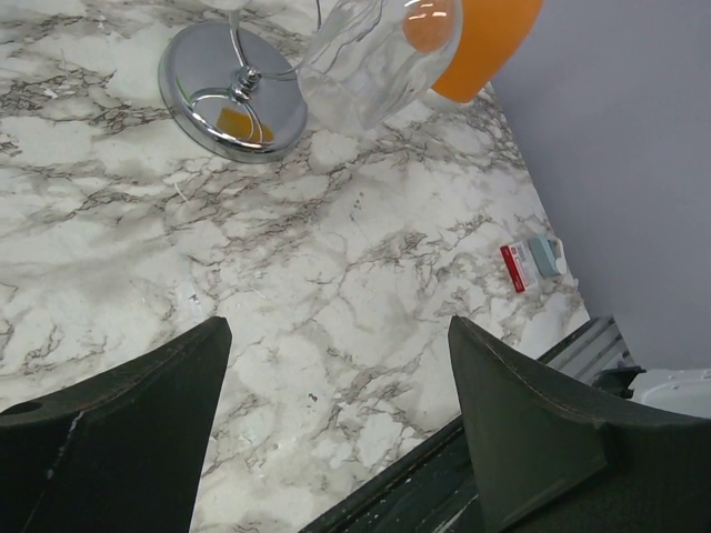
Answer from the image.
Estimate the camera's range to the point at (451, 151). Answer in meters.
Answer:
0.62 m
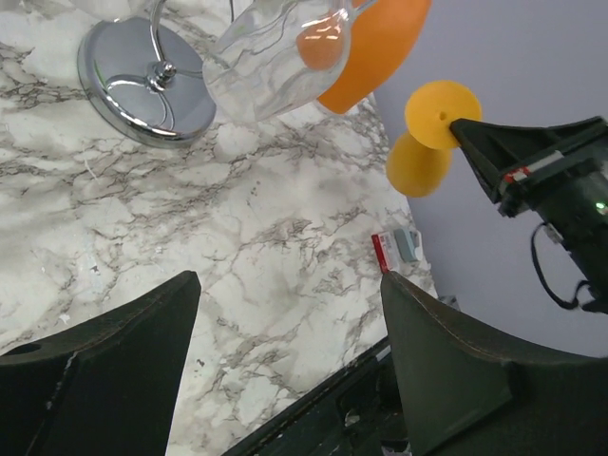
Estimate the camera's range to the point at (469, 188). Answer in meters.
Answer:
0.71 m
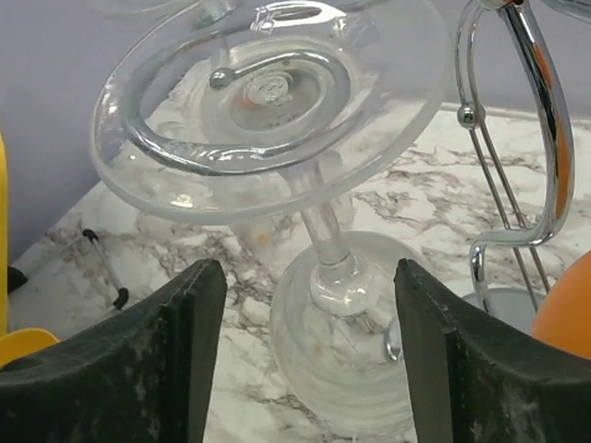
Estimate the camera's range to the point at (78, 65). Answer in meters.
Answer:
0.74 m
